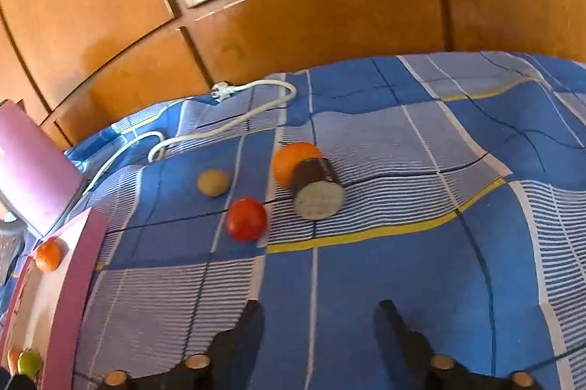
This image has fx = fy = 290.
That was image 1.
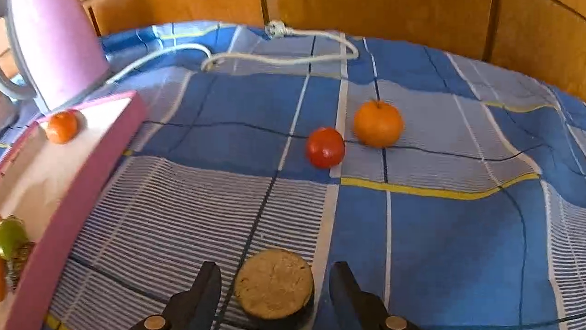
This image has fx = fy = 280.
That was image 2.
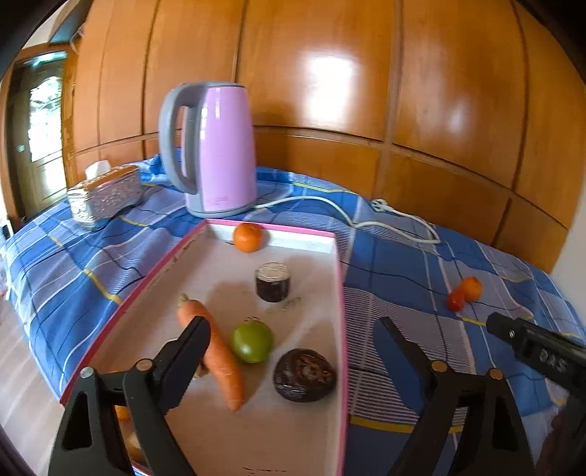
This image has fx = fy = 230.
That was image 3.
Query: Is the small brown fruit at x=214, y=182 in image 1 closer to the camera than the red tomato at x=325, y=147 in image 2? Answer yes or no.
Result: No
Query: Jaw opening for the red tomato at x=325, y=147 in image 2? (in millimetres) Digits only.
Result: 28
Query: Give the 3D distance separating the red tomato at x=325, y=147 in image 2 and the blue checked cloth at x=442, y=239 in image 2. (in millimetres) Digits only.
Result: 99
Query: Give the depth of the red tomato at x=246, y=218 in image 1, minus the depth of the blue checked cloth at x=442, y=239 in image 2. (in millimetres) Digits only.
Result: 38
